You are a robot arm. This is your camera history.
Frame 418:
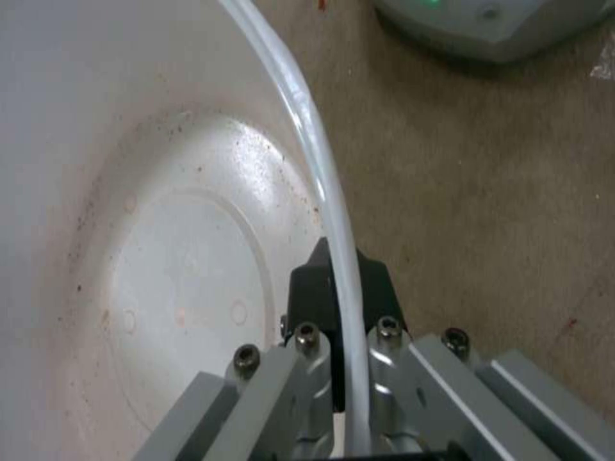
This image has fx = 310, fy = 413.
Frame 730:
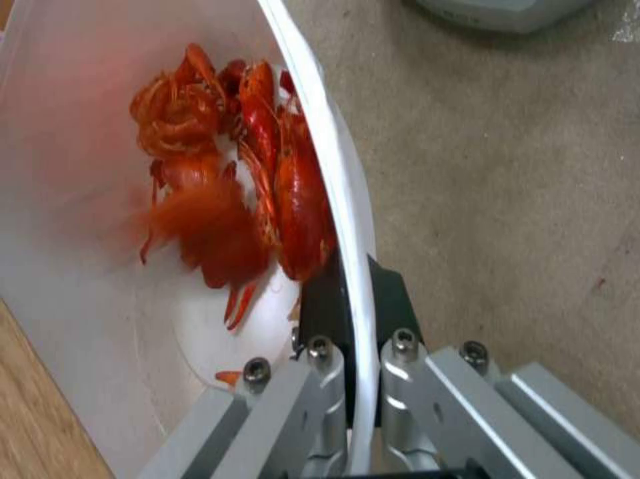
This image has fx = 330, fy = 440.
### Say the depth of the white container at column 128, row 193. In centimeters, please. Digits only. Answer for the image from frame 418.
21.0

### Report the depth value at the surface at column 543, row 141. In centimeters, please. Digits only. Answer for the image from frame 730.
64.6

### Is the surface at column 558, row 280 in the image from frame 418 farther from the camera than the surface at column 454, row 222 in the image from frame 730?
No.

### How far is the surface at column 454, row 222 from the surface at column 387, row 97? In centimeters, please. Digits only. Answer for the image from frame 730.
27.4

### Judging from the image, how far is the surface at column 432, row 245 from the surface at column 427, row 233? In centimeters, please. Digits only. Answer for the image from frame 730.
2.6

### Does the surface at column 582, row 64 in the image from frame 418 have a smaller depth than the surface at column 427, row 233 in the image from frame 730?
Yes.

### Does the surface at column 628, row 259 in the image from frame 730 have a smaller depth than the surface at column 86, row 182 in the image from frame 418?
No.

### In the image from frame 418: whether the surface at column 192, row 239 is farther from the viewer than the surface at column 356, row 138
No.

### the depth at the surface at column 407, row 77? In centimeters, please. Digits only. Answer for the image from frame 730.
76.2

